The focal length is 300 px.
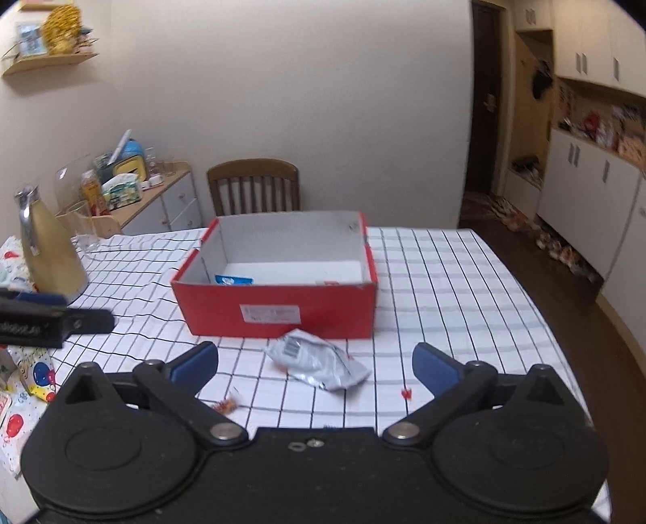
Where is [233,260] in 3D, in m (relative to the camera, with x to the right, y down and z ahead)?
(-0.169, -0.028, 0.598)

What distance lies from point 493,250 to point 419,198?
1.112 metres

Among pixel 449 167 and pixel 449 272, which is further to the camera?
pixel 449 167

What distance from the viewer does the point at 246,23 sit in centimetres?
87.7

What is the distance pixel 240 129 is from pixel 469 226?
200.1 centimetres

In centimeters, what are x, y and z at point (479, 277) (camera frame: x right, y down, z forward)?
(31.7, 0.6, 52.7)

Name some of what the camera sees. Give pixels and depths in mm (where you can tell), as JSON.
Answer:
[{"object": "sideboard", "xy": [162, 202], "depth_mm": 1019}, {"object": "gold jug", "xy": [49, 250]}, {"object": "blue cookie pack", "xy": [233, 279]}, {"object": "silver snack bag", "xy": [319, 361], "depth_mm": 370}, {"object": "red box", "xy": [279, 312], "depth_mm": 396}]

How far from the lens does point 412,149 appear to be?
119.1 cm

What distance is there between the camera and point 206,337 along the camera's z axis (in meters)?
0.440

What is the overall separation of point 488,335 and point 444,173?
1061mm

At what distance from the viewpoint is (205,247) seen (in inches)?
19.28

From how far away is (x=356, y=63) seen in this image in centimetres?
98.3

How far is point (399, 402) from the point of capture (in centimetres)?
33.6

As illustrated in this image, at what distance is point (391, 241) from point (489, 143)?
279.3 centimetres

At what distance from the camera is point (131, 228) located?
82.8 centimetres

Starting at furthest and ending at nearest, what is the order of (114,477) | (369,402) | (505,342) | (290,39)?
(290,39) → (505,342) → (369,402) → (114,477)

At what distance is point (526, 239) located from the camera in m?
2.096

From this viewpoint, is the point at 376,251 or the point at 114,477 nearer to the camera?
the point at 114,477
